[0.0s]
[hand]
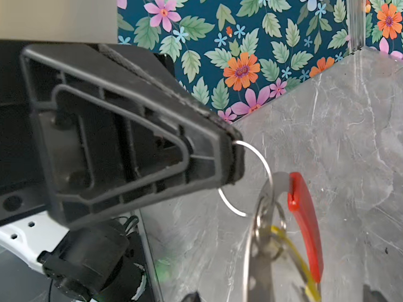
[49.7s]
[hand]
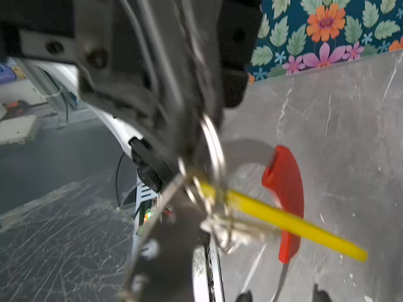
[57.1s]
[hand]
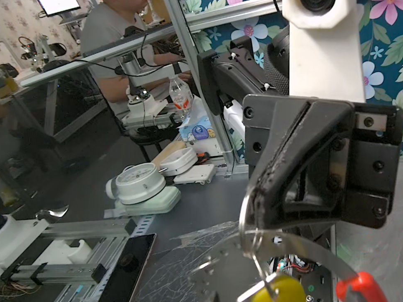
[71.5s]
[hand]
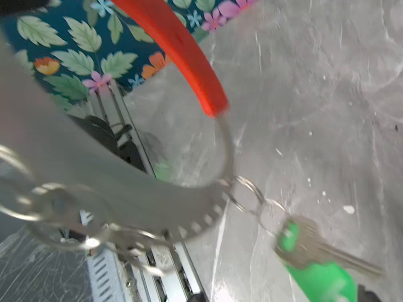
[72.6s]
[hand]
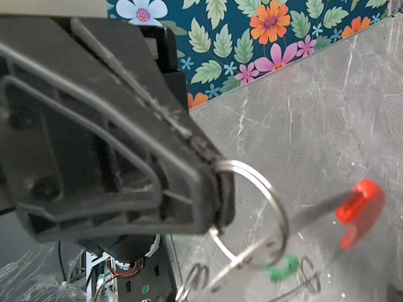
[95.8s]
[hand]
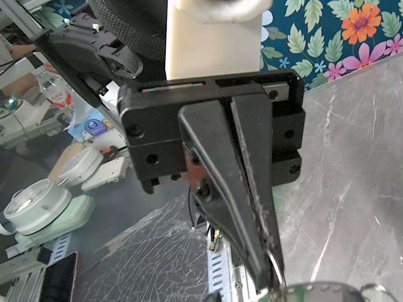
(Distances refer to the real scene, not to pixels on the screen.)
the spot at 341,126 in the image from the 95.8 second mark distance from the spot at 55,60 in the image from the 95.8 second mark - 48.7 cm
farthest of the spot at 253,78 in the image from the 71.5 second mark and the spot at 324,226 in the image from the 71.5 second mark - the spot at 253,78 in the image from the 71.5 second mark
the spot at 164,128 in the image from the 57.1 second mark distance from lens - 132.5 cm
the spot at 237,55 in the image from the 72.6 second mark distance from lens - 67.1 cm
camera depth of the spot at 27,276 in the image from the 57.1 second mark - 76.2 cm
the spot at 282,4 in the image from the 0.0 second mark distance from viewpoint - 67.2 cm
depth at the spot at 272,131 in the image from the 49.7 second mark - 55.9 cm
